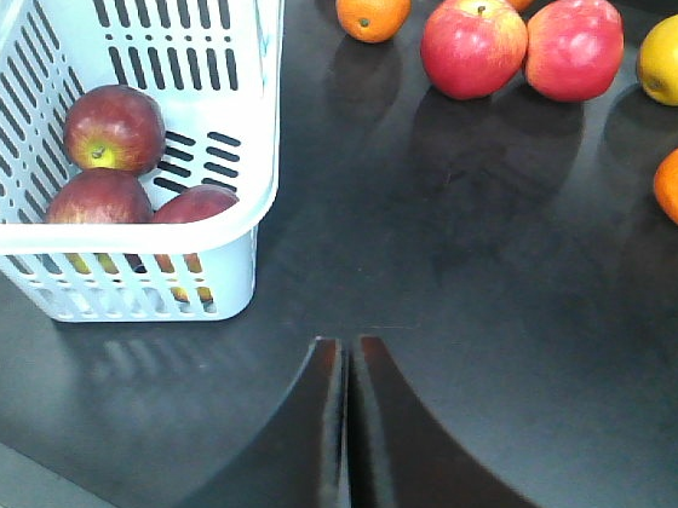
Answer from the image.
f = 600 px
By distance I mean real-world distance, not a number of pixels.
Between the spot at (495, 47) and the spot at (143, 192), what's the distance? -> about 12.7 in
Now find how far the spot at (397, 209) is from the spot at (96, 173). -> about 9.4 in
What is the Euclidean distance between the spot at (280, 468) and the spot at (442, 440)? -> about 0.9 in
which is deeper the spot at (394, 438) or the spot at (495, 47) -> the spot at (495, 47)
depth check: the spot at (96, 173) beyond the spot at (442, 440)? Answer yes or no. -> yes
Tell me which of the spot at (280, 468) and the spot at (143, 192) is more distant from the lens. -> the spot at (143, 192)
